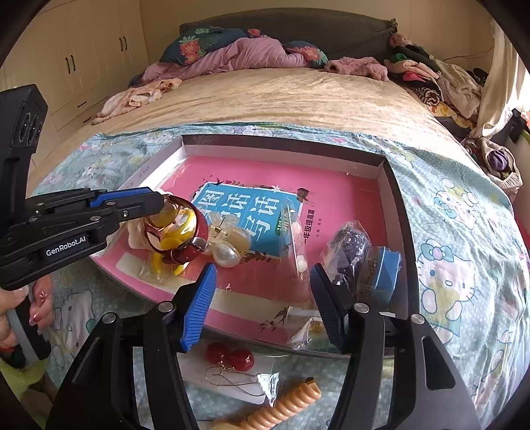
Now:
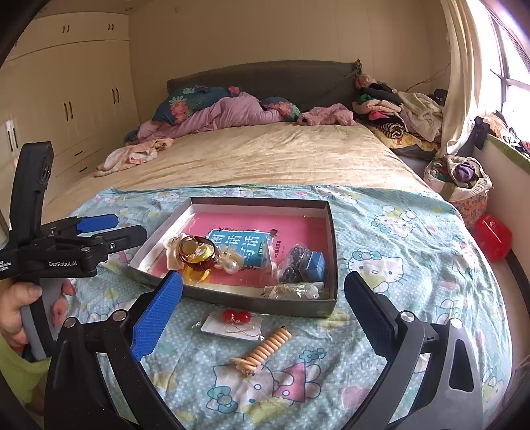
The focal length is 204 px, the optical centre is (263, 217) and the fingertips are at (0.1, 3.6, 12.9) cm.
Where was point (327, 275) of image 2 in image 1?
[395, 290]
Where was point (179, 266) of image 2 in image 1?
[145, 246]
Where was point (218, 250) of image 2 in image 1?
[206, 224]
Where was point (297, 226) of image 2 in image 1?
[338, 187]
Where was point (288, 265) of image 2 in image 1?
[337, 271]
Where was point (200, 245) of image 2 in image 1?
[181, 210]
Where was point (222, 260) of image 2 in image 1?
[211, 243]
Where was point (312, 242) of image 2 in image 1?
[363, 219]
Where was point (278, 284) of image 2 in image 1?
[315, 314]
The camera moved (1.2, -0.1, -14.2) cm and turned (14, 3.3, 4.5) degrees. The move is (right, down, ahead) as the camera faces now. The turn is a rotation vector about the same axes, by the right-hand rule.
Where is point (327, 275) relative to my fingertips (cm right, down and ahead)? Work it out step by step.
In image 1: (395, 290)
Lens distortion: too large to triangulate
Depth ≈ 25.4 cm
Right of the camera ≈ 8.5 cm
Down from the camera ≈ 7.7 cm
Offset = (right, down, depth) - fingertips = (8.5, 7.7, 25.4) - (0.1, 3.6, 12.9) = (8.4, 4.1, 12.5) cm
Is that point where the fingertips would close? no
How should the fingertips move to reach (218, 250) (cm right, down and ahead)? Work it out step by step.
In image 1: (206, 224)
Lens distortion: small
Corrected for the turn = (206, 224) rotated by (-14, -3.3, -4.5) degrees = (193, 281)
Shift in y = 281 - 250 = 31 px
Pixels from centre = 281 - 217 = 64 px
Depth = (focal length · move down - pixels from centre · move ahead) / shift = (204 · (-0.1) - 64 · (-14.2)) / 31 = (-20.4 - (-908.8)) / 31 = 888.4 / 31 = 28.7 cm
Right of the camera ≈ -6.5 cm
Down from the camera ≈ 4.8 cm
Offset = (right, down, depth) - fingertips = (-6.5, 4.8, 28.7) - (0.1, 3.6, 12.9) = (-6.6, 1.2, 15.8) cm
Is that point where the fingertips would close? no
